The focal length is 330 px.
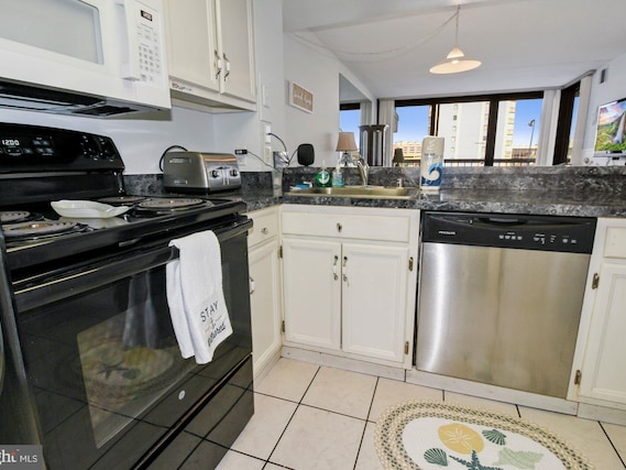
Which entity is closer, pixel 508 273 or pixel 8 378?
pixel 8 378

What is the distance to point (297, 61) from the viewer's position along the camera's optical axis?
308 cm

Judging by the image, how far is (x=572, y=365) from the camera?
1.36 metres

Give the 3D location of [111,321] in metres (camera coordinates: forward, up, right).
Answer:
(0.74, -0.19, -0.44)

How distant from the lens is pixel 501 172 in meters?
1.77

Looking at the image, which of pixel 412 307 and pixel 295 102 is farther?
pixel 295 102

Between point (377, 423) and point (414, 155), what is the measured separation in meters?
3.65

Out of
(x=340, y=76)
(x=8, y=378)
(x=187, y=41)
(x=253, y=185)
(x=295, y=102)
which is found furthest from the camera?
(x=340, y=76)

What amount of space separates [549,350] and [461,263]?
51 centimetres

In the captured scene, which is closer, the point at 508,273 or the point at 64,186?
the point at 64,186

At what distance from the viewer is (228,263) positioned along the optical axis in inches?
45.2

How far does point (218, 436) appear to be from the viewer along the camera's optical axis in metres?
1.16

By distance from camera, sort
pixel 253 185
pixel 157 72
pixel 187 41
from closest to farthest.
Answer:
pixel 157 72 < pixel 187 41 < pixel 253 185

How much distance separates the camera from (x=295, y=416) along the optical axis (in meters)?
1.43

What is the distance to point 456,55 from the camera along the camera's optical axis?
293 cm

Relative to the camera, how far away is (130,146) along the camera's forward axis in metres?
1.47

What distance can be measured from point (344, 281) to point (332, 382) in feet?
1.70

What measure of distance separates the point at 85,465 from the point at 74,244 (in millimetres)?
460

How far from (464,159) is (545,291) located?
5127mm

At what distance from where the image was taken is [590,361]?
1.33m

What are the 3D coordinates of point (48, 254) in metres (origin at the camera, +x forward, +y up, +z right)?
(0.59, -0.03, -0.46)

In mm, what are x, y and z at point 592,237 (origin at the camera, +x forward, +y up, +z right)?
(1233, -8, 1054)

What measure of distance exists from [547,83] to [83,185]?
6.80 meters
